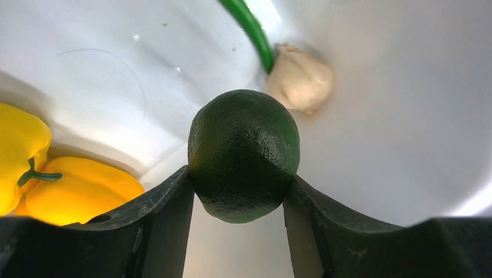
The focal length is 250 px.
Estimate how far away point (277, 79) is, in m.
0.187
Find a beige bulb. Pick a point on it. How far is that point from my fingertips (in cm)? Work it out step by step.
Where the fingertips would meet: at (238, 173), depth ≈ 14.9 cm
Beige bulb: at (301, 79), depth ≈ 17.8 cm
Forward = object depth - fingertip depth = 17.8 - 14.9 = 2.9 cm
Right of the fingertips ≈ 4.5 cm
Down from the fingertips ≈ -6.3 cm
Distance = √(forward² + right² + down²) = √(2.9² + 4.5² + (-6.3)²) = 8.3 cm
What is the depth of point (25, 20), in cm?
14.8
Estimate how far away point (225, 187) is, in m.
0.111
